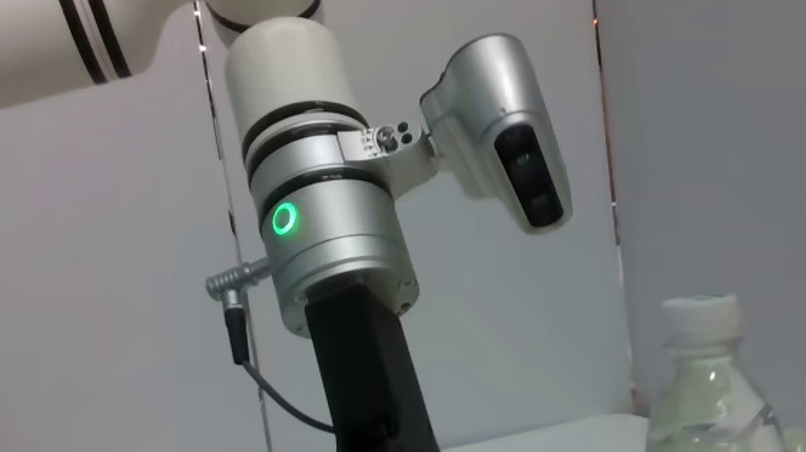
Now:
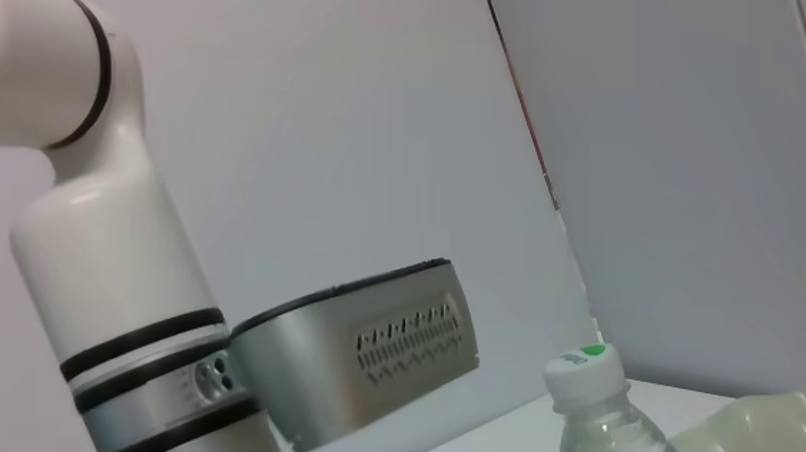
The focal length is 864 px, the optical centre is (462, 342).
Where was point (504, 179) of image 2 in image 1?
[575, 203]
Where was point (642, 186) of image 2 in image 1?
[715, 228]
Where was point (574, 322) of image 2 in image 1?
[611, 357]
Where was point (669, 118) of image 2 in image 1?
[760, 163]
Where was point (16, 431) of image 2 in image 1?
[58, 330]
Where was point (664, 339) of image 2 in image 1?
hidden
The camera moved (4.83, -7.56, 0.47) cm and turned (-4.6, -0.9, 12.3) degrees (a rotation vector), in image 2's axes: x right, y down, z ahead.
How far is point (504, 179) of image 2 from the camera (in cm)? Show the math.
Same point in image 1: (575, 203)
Lens distortion: small
With the camera's turn undone = (575, 203) rotated by (4.6, 0.9, -12.3) degrees = (550, 108)
Parallax in y = 108 - 179 = -71 px
Pixels from centre = 108 - 342 = -234 px
Depth = (focal length * move down - pixels from centre * move ahead) / parallax = (864 * (-7.56) - (-234) * 0.47) / (-71) = (-6531.84 - (-109.98)) / (-71) = -6421.86 / (-71) = 90.4 cm
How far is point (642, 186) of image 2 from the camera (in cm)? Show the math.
Same point in image 1: (715, 228)
Lens distortion: small
With the camera's turn undone = (715, 228) rotated by (4.6, 0.9, -12.3) degrees = (696, 102)
Parallax in y = 102 - 186 = -84 px
Pixels from centre = 102 - 342 = -240 px
Depth = (focal length * move down - pixels from centre * move ahead) / parallax = (864 * (-7.56) - (-240) * 0.47) / (-84) = (-6531.84 - (-112.8)) / (-84) = -6419.04 / (-84) = 76.4 cm
